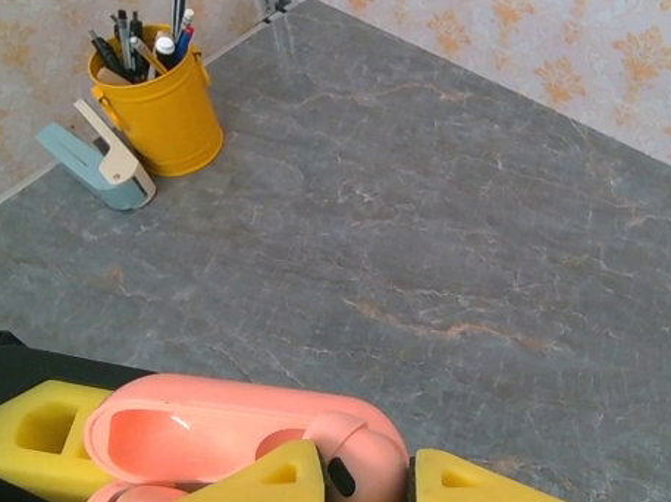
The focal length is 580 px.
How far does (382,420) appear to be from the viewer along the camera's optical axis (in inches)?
3.87

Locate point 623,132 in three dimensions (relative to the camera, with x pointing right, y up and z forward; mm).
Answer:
(290, 119, 559)

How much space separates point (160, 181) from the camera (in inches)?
23.93

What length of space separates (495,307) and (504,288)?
0.068 feet

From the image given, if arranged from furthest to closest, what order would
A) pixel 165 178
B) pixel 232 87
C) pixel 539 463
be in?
1. pixel 232 87
2. pixel 165 178
3. pixel 539 463

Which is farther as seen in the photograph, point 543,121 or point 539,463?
point 543,121

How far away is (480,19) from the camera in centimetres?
60.0

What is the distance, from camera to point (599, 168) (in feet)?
1.801

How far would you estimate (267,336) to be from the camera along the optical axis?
1.593ft

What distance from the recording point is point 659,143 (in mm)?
536

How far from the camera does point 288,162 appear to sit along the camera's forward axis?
0.602 metres

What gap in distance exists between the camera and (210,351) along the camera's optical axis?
48.4cm

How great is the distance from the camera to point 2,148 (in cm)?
66.9

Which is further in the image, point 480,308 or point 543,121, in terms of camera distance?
point 543,121

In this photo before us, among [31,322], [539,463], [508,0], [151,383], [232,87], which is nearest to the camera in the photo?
[151,383]

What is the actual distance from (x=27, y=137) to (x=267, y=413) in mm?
688

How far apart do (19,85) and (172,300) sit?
325 mm

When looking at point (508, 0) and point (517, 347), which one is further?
point (508, 0)

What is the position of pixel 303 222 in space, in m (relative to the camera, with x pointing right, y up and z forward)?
(-0.030, 0.027, 0.553)

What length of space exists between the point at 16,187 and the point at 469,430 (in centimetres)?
58.8

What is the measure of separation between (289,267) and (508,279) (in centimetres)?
19.4

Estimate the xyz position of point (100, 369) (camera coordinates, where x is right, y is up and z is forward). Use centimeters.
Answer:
(-5.3, -2.7, 13.2)

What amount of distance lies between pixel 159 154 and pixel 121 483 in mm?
511
